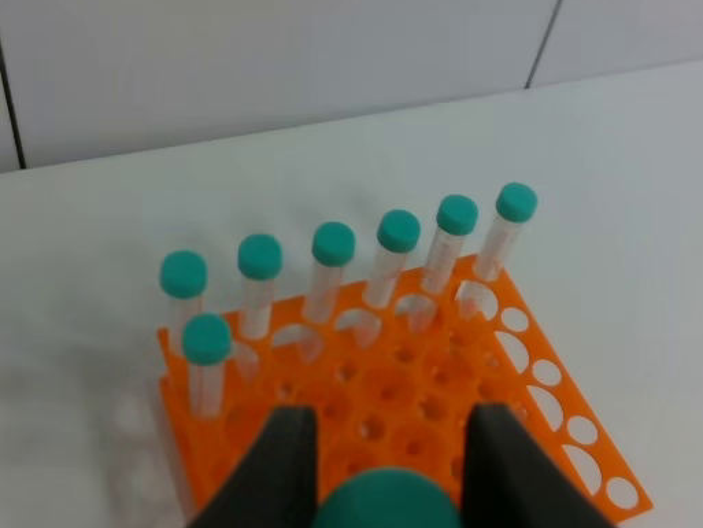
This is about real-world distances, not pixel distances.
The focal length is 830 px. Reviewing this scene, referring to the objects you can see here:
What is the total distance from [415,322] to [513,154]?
0.766 feet

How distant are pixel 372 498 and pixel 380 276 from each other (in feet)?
1.11

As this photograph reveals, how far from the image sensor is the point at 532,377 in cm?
46.2

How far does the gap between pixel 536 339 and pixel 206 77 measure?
0.29 meters

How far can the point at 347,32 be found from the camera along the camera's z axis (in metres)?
0.59

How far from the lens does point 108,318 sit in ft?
1.65

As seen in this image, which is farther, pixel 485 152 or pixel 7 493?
pixel 485 152

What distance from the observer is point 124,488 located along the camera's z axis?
0.44 m

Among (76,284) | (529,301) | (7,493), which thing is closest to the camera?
(7,493)

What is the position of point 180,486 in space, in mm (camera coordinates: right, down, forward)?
(-90, 117, 444)

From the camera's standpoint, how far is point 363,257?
1.863ft

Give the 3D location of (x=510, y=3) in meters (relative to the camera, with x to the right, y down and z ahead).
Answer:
(0.121, -0.199, 0.635)

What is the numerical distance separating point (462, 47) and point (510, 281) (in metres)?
0.24

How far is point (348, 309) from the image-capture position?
0.46 meters

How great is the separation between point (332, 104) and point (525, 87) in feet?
0.62

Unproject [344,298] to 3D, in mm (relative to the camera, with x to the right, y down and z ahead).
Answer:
(-4, 19, 465)

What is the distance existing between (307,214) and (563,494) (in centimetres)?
49.7

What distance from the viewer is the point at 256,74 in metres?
0.59

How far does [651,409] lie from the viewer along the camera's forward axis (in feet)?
1.74

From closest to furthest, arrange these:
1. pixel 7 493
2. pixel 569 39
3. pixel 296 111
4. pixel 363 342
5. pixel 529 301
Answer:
pixel 7 493 < pixel 363 342 < pixel 529 301 < pixel 296 111 < pixel 569 39

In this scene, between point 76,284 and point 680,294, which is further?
point 680,294

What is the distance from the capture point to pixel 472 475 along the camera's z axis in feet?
0.37

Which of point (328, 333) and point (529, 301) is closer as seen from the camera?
point (328, 333)
